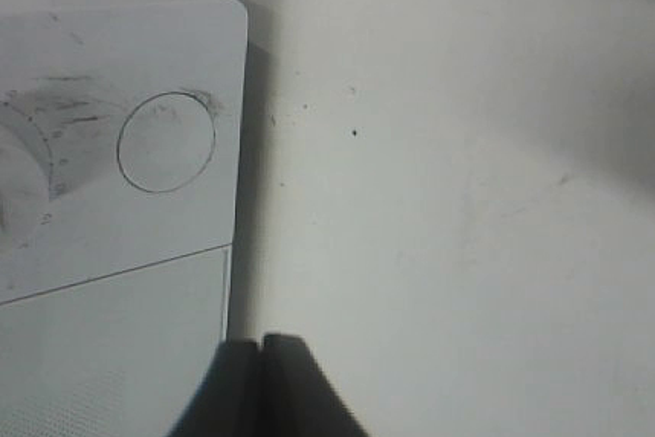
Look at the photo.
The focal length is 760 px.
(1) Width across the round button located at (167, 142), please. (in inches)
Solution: 1.4 inches
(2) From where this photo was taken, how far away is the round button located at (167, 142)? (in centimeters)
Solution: 25.1 centimeters
